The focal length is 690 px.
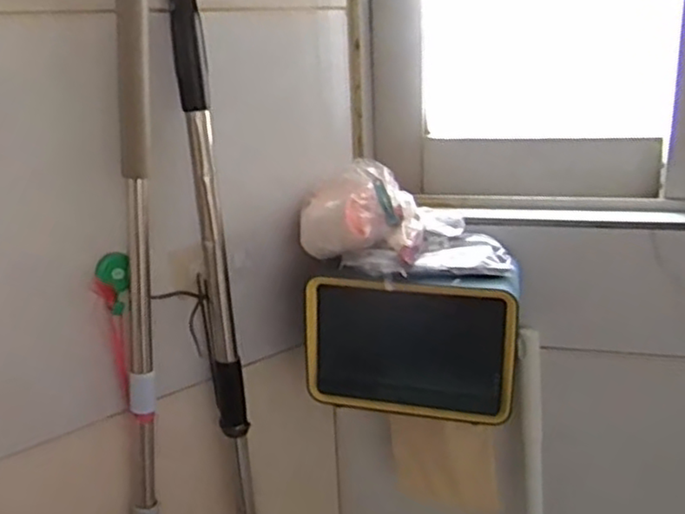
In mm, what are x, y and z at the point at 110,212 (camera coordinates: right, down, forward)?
(-228, -44, 680)

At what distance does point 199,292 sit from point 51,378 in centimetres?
17.0

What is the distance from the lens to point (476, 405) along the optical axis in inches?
28.96

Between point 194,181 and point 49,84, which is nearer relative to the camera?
point 49,84

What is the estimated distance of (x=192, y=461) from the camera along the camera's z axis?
814mm

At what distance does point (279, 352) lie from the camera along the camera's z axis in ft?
2.843

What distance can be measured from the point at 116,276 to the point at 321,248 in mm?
215

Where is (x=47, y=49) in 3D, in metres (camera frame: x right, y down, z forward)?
(-0.269, -0.190, 0.627)

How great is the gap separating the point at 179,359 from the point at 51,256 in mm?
185

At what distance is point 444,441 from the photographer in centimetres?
85.3

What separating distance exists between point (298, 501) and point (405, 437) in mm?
191

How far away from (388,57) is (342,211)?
0.894 feet

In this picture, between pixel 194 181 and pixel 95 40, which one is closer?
pixel 95 40

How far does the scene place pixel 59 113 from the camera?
0.645 m

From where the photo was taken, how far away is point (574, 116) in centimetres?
86.3

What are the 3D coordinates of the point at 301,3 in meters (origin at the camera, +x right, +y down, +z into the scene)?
(-0.046, -0.284, 0.771)

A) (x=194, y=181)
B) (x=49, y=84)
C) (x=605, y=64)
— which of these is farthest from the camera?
(x=605, y=64)

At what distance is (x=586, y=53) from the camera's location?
838 mm

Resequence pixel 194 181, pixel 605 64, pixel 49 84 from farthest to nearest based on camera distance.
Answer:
pixel 605 64, pixel 194 181, pixel 49 84

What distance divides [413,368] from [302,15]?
1.362 ft

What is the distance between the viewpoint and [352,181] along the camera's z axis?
0.804 m

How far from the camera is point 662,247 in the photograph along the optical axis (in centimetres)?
80.9

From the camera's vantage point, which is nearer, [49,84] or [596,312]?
[49,84]
